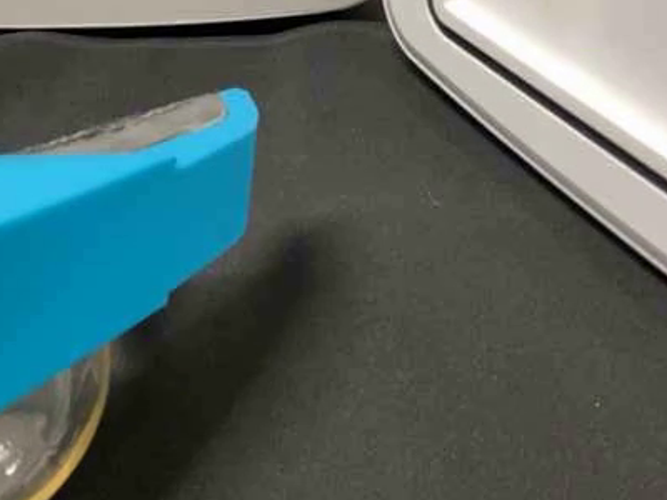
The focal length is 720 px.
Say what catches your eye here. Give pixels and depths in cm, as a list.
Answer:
- open door [624,27]: 22.0 cm

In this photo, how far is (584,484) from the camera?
0.644ft

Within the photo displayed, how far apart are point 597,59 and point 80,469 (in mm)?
190

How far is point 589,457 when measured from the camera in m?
0.20

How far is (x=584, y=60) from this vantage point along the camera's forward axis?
9.25 inches

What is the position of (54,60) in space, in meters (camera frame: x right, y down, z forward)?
(-0.115, -0.078, 0.286)

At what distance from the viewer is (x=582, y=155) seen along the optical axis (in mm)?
245

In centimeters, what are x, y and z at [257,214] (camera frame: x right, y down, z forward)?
(-2.6, -1.2, 24.5)

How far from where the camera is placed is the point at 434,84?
29.5 centimetres

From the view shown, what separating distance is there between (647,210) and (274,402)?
128 millimetres

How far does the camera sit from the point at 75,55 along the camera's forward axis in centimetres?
29.0

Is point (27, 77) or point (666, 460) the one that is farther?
point (27, 77)

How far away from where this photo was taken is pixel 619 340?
8.99 inches

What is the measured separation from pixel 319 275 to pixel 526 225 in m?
0.07

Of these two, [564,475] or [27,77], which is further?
[27,77]

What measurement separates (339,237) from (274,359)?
0.05m

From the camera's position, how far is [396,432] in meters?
0.20
